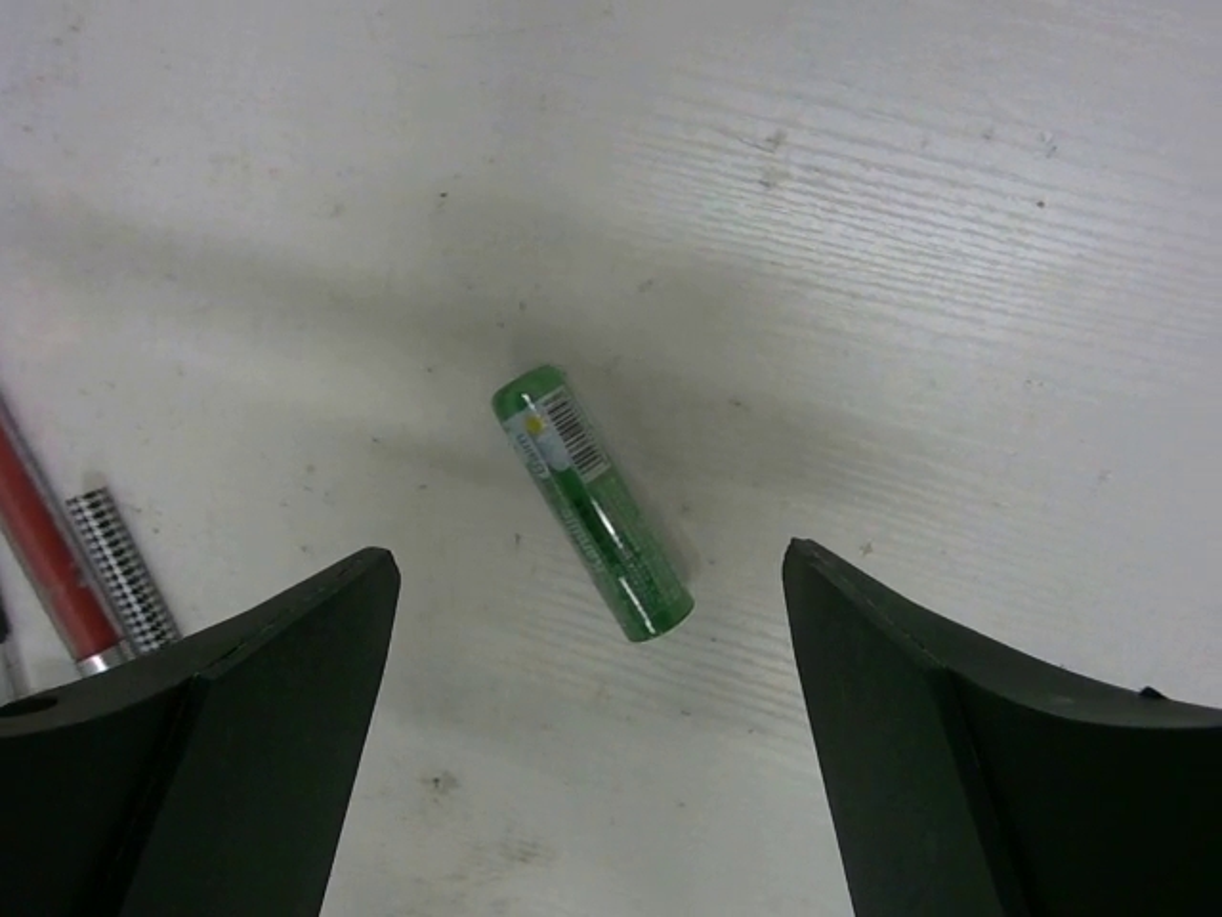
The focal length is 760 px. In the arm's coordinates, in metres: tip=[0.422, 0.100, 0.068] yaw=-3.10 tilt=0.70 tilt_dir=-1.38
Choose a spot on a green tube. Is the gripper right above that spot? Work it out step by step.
Green tube: at (558, 444)
Spot straight below the gripper: (605, 529)
Offset right in the image ≈ -0.010 m
Offset up in the image ≈ 0.019 m
Image right, in the arm's axes = (cos(yaw), sin(yaw)) = (cos(-3.10), sin(-3.10)) = (-0.999, -0.042)
Image up, in the arm's axes = (-sin(yaw), cos(yaw)) = (0.042, -0.999)
Move = offset right · image right + offset up · image up = -0.010 · (-0.999, -0.042) + 0.019 · (0.042, -0.999) = (0.011, -0.019) m
New position = tip + move = (0.422, 0.100) + (0.011, -0.019) = (0.433, 0.081) m
Distance to move = √(0.011² + (-0.019)²) = 0.022 m
Lined up (within 0.02 m)? 0.022 ≥ 0.02, so no
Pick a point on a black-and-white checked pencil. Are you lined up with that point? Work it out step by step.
Black-and-white checked pencil: at (142, 612)
Spot straight below the gripper: (605, 529)
Offset right in the image ≈ -0.136 m
Offset up in the image ≈ -0.031 m
Image right, in the arm's axes = (cos(yaw), sin(yaw)) = (cos(-3.10), sin(-3.10)) = (-0.999, -0.042)
Image up, in the arm's axes = (-sin(yaw), cos(yaw)) = (0.042, -0.999)
Move = offset right · image right + offset up · image up = -0.136 · (-0.999, -0.042) + (-0.031) · (0.042, -0.999) = (0.135, 0.037) m
New position = tip + move = (0.422, 0.100) + (0.135, 0.037) = (0.557, 0.137) m
Distance to move = √(0.135² + 0.037²) = 0.140 m
Lined up (within 0.02 m)? 0.140 ≥ 0.02, so no
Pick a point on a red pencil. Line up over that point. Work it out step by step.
Red pencil: at (41, 535)
Spot straight below the gripper: (605, 529)
Offset right in the image ≈ -0.159 m
Offset up in the image ≈ -0.008 m
Image right, in the arm's axes = (cos(yaw), sin(yaw)) = (cos(-3.10), sin(-3.10)) = (-0.999, -0.042)
Image up, in the arm's axes = (-sin(yaw), cos(yaw)) = (0.042, -0.999)
Move = offset right · image right + offset up · image up = -0.159 · (-0.999, -0.042) + (-0.008) · (0.042, -0.999) = (0.159, 0.015) m
New position = tip + move = (0.422, 0.100) + (0.159, 0.015) = (0.581, 0.115) m
Distance to move = √(0.159² + 0.015²) = 0.160 m
Lined up to begin with (within 0.02 m)? 0.160 ≥ 0.02, so no
